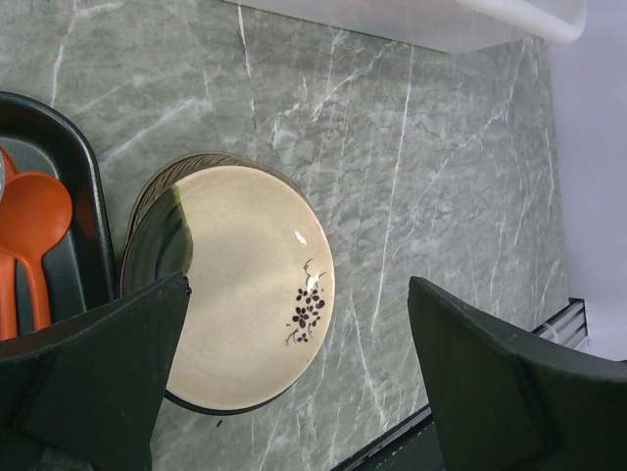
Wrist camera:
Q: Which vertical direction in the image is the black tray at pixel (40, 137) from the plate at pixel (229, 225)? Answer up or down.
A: Up
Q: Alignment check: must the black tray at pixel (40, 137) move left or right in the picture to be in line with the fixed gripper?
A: Right
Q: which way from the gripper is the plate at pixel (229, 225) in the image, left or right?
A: Left
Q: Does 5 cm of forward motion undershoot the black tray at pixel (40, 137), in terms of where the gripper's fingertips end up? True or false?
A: True
